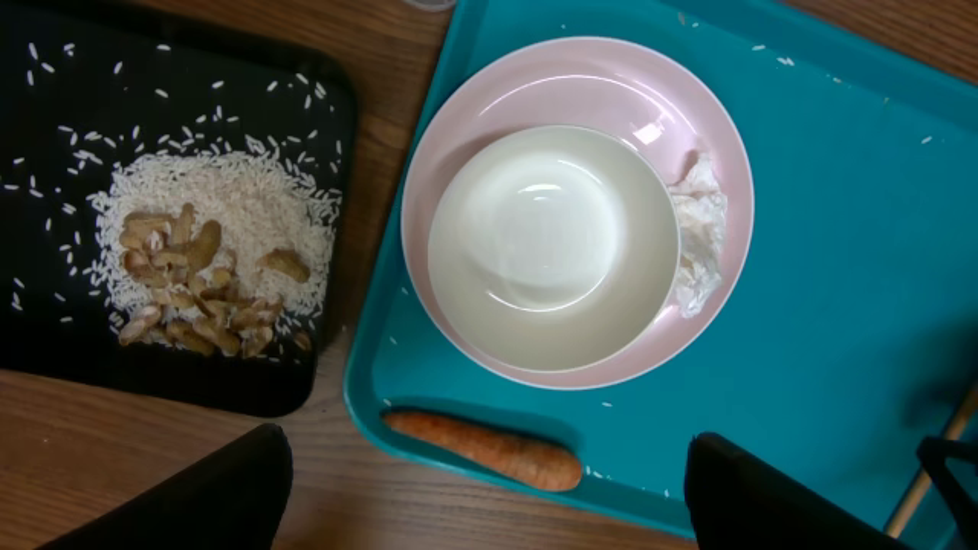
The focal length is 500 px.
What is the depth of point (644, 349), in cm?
28.3
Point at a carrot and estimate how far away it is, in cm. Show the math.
Pixel: (527, 459)
Edges: (388, 414), (579, 477)
Size in the image = √((579 - 388)² + (477 - 414)²) = 201 px
Physical size ≈ 12.1 cm
Depth = focal length · physical size / size in the image = 500 · 12.1 / 201 = 30.1 cm
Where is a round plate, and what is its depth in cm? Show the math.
Pixel: (602, 84)
Edges: (456, 92), (698, 334)
Size in the image = √((698 - 456)² + (334 - 92)²) = 342 px
Physical size ≈ 18.4 cm
Depth = focal length · physical size / size in the image = 500 · 18.4 / 342 = 26.9 cm
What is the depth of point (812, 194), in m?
0.282
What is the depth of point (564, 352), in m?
0.268
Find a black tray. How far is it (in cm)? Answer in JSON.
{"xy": [83, 98], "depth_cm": 25.6}
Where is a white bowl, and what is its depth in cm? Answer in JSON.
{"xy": [555, 234], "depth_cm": 27.7}
